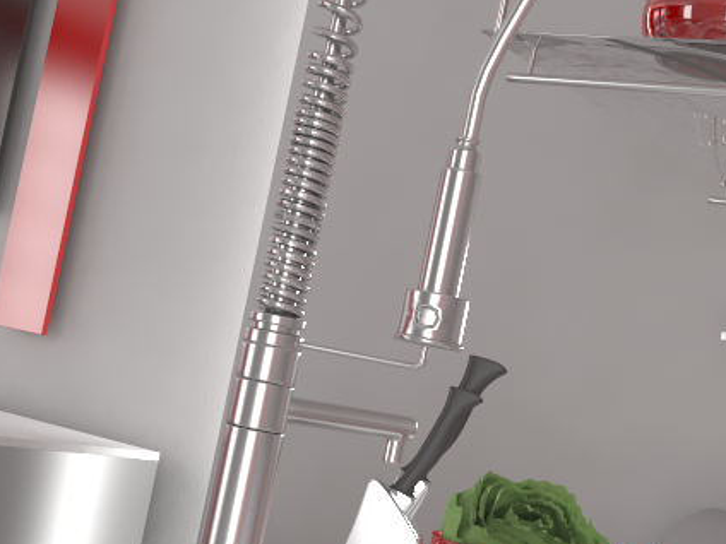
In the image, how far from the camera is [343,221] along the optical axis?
3355 mm

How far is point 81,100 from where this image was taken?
4.03m

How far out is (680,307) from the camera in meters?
2.92

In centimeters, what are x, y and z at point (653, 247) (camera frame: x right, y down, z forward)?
(56, -5, 297)

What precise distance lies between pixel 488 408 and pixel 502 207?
41cm

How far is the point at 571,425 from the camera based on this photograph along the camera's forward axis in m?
3.00

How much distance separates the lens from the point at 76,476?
3.45 m

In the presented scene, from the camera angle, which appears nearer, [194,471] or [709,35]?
[709,35]

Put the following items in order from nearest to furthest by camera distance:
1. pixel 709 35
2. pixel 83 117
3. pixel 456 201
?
pixel 456 201
pixel 709 35
pixel 83 117

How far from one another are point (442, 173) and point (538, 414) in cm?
212

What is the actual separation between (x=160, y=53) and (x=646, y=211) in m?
1.55

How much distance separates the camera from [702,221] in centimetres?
293

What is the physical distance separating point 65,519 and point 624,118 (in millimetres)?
1736

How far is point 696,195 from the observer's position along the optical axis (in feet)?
9.66

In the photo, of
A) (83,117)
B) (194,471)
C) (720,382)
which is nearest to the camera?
(720,382)

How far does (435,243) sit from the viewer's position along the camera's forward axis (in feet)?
3.13

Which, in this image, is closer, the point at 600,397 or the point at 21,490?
the point at 600,397

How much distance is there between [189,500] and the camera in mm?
3710

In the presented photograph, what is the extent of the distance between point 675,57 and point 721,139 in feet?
1.56

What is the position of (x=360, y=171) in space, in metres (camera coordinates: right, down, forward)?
(-0.01, -0.22, 3.35)

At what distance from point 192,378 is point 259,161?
1.86ft

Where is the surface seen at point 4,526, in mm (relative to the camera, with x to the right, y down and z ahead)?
(-783, 555, 3272)
